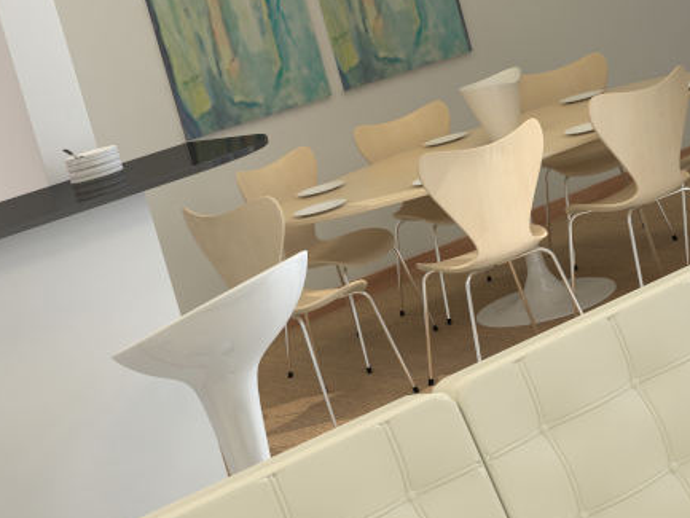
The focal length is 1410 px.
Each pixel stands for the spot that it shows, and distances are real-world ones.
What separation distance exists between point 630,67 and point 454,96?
4.06ft

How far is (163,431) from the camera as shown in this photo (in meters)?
3.31

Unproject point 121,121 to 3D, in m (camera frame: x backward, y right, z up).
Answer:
(-6.52, -1.03, 0.64)

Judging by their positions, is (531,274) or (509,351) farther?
(531,274)

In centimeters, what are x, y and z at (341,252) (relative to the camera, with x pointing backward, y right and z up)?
(-606, -1, 3)

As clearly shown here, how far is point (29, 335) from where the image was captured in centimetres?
315

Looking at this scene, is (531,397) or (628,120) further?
(628,120)

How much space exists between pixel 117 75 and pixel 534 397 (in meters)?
4.75

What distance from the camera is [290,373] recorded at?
6054 mm

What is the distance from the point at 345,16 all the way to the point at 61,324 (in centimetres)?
417

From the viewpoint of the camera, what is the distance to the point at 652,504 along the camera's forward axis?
2.10 metres

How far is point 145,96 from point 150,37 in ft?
0.92

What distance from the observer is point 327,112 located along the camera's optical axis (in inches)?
278

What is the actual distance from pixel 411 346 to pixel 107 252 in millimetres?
2920

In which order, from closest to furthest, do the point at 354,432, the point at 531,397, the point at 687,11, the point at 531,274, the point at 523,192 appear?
1. the point at 354,432
2. the point at 531,397
3. the point at 523,192
4. the point at 531,274
5. the point at 687,11

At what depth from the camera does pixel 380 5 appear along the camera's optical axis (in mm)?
7170

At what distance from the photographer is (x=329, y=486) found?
6.23 ft

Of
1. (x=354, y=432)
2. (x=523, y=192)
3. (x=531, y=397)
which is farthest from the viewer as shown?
(x=523, y=192)

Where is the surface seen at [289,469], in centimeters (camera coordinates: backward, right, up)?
(-188, -7, -27)

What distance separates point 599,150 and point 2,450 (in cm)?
427

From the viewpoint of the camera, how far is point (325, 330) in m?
6.72

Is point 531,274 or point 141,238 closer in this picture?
point 141,238

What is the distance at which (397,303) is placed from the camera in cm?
686
